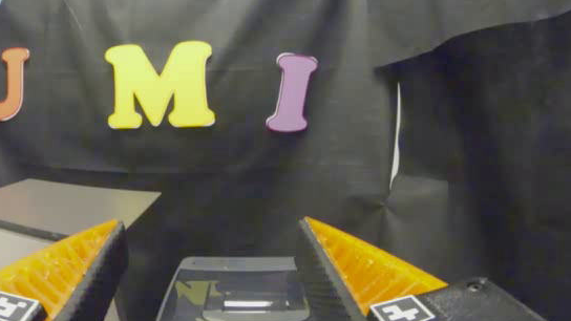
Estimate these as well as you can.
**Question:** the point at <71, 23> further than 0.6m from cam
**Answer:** yep

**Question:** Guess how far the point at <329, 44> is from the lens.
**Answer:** I'd say 107.6cm.

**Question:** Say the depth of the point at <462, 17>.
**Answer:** 55.7cm, roughly.

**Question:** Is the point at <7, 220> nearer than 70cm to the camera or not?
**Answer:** yep

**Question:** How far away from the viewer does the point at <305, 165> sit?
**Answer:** It's 116.5cm away.

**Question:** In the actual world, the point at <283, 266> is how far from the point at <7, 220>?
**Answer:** ~66.1cm

